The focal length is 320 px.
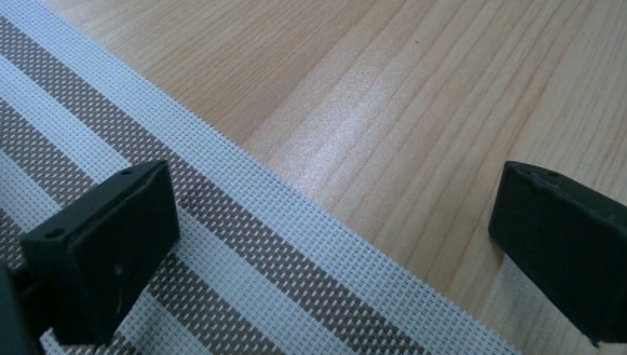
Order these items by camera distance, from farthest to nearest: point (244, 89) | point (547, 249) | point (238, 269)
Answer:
point (244, 89), point (238, 269), point (547, 249)

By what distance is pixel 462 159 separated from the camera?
0.343 feet

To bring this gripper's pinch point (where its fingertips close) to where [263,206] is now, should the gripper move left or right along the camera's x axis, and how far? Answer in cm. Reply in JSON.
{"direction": "left", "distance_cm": 2.5}

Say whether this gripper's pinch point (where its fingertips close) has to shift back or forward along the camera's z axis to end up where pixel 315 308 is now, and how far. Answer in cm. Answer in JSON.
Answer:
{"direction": "back", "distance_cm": 2.6}

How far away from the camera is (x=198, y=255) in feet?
0.299

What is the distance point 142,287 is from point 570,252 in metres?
0.089

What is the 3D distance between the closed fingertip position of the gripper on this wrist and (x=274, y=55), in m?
0.055

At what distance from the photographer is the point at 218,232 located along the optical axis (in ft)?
0.308

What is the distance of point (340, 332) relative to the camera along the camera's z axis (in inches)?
3.30

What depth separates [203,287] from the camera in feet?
0.288

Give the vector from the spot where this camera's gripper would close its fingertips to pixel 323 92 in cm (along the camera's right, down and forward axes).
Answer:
(-0.6, -3.2, 0.3)

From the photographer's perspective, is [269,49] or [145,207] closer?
[145,207]

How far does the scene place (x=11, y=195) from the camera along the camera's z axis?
0.098m

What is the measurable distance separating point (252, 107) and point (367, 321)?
7.7 centimetres

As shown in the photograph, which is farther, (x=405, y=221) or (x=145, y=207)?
(x=405, y=221)

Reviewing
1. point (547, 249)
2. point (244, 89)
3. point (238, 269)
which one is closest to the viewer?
point (547, 249)

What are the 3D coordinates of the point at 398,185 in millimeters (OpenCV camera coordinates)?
(27, 3, 101)

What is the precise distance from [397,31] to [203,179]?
0.306 feet

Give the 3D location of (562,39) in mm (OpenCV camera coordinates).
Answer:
(99, -55, 127)

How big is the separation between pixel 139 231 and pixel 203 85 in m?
0.065

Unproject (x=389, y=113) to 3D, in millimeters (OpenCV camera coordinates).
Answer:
(26, -22, 111)

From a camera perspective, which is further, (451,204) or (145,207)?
(451,204)

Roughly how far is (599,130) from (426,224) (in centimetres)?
7.3

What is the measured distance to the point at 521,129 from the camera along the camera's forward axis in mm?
110

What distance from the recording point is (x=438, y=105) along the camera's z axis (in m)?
0.113

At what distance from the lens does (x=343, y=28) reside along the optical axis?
0.127m

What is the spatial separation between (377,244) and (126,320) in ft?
0.235
